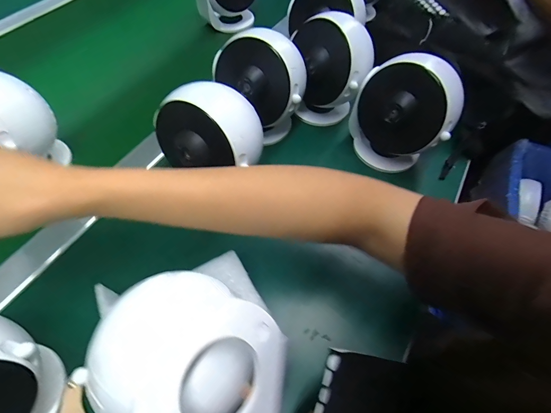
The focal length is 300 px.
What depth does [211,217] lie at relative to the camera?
8.67 inches

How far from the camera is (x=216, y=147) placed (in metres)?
0.28

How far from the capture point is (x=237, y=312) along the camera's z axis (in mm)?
170

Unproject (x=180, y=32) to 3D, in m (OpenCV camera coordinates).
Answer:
(-0.218, -0.400, 0.687)

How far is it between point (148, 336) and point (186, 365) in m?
0.04

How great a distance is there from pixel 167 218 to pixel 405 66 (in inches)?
11.13

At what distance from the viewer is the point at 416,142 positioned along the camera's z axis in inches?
12.92

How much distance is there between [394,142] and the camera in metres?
0.35

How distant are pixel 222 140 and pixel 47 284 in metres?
0.23

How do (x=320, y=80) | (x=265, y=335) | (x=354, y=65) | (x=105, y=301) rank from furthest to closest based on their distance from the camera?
1. (x=320, y=80)
2. (x=354, y=65)
3. (x=105, y=301)
4. (x=265, y=335)

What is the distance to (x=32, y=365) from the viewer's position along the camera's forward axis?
0.21 meters

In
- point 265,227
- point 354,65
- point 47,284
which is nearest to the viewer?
point 265,227

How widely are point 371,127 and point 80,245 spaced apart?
35.3cm

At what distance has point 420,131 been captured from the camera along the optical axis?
0.32 m

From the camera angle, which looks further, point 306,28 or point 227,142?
point 306,28

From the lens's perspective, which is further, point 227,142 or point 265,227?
point 227,142

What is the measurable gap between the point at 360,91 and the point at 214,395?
0.33m

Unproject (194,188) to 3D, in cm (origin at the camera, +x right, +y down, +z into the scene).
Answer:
(-5.8, -1.3, 21.3)

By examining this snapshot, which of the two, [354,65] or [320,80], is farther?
[320,80]

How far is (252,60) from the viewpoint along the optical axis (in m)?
0.33

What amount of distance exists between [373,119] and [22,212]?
0.33m

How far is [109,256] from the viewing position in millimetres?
337

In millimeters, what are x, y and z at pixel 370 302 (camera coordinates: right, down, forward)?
(104, 106, 330)
